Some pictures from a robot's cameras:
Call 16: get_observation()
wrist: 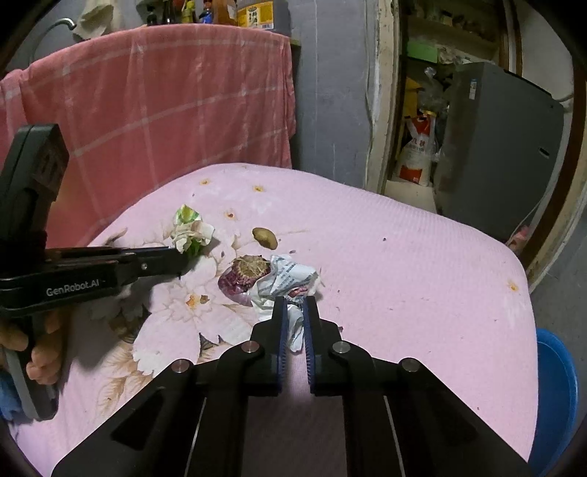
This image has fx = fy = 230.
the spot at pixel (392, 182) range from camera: 1318 mm
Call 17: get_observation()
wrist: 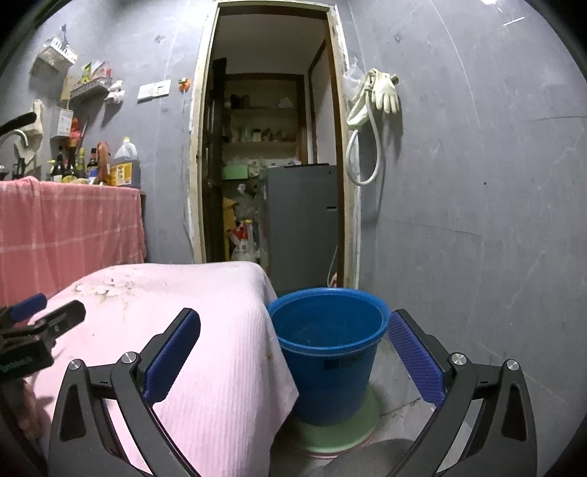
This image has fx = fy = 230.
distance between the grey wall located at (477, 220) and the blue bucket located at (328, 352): 528 mm
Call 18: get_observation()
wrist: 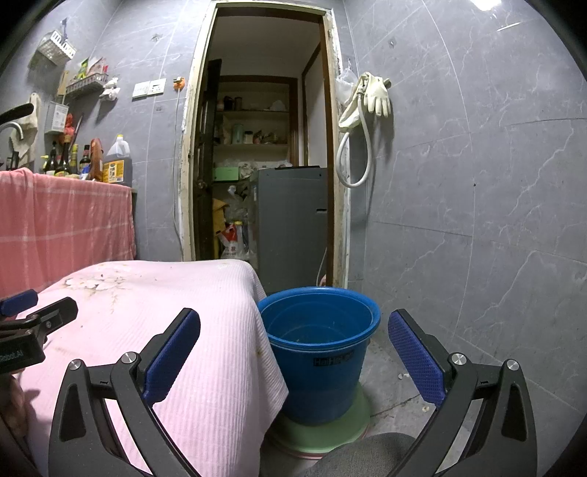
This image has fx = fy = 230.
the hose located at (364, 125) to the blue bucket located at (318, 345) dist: 877 mm
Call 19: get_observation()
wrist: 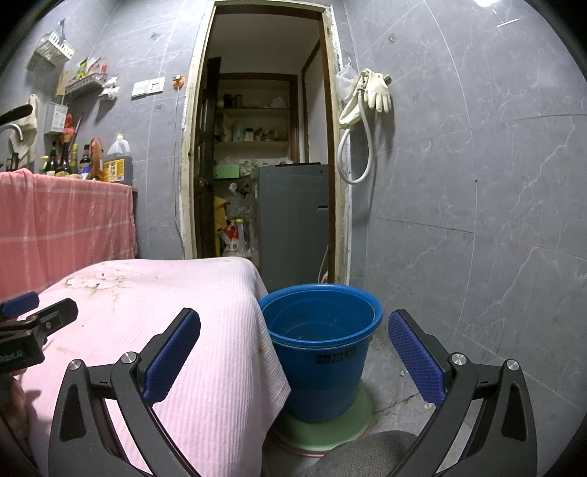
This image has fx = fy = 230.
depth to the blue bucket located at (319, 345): 324 mm
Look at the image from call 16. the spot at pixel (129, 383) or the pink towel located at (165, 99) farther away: the pink towel located at (165, 99)
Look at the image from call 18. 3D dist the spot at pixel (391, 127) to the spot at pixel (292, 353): 886 mm
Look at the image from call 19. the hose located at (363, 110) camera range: 799 mm
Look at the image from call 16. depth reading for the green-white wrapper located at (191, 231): 158 mm
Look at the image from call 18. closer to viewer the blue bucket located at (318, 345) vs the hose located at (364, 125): the blue bucket
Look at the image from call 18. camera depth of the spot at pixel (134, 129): 738 mm
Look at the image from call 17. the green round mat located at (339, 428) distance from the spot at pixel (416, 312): 535 mm
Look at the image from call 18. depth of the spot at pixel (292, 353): 344 mm
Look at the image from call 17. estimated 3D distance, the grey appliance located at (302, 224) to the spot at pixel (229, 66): 1881 mm
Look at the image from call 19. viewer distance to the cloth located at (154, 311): 237 mm
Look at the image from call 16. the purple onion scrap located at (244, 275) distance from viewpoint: 144 mm
